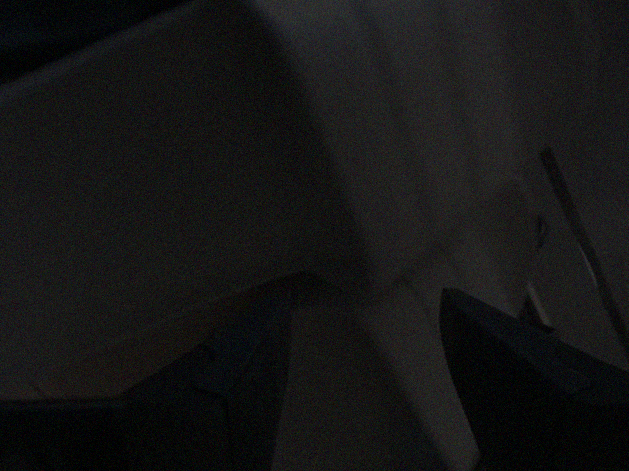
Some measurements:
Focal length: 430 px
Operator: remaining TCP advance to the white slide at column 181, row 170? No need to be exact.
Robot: About 0.03 metres.
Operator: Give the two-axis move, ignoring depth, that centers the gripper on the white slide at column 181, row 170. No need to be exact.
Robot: Left by 0.06 metres / up by 0.03 metres.
